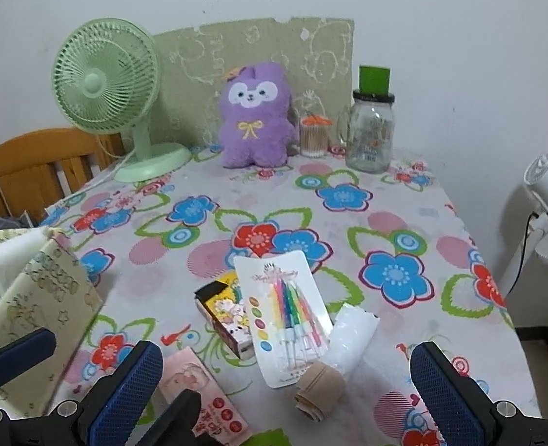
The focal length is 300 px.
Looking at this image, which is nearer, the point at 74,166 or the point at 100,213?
the point at 100,213

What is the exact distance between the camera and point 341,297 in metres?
0.271

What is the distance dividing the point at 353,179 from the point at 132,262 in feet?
1.176

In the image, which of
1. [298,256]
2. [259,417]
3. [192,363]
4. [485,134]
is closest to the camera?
[259,417]

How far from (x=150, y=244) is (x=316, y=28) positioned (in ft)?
1.645

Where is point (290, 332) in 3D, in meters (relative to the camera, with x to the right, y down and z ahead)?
(0.012, 0.081, 0.211)

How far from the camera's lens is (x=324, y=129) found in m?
0.546

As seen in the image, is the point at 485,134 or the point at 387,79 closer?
the point at 387,79

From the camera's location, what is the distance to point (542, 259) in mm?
461

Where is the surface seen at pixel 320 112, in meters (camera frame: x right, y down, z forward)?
(0.097, -0.236, 0.604)

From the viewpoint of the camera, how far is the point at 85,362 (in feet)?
0.700

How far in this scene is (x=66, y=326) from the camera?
0.696 feet

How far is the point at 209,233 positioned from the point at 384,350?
0.814 feet

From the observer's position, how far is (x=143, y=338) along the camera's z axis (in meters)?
0.238

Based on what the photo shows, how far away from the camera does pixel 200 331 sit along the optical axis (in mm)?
245

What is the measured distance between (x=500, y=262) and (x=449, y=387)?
2.934 ft

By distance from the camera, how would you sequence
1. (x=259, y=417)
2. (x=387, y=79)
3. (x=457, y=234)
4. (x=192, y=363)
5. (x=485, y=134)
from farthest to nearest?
(x=485, y=134), (x=387, y=79), (x=457, y=234), (x=192, y=363), (x=259, y=417)

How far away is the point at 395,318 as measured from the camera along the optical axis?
244 millimetres

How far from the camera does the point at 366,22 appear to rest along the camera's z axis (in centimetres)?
48.1

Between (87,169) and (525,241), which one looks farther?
(87,169)

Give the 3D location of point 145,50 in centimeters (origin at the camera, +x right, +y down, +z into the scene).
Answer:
(-20.5, -28.2, 39.4)

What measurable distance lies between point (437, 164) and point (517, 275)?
1.083 ft

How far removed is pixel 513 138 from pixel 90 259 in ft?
2.829
